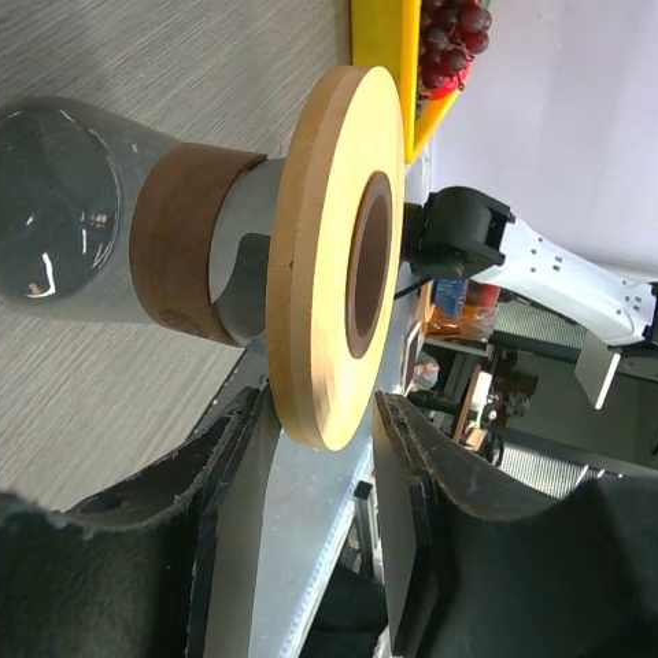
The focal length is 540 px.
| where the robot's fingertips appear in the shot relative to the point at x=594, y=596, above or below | Above. |
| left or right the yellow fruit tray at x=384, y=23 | Right. |
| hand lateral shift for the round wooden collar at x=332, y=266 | 3 mm right. |
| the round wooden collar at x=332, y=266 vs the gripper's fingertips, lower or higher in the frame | Higher. |
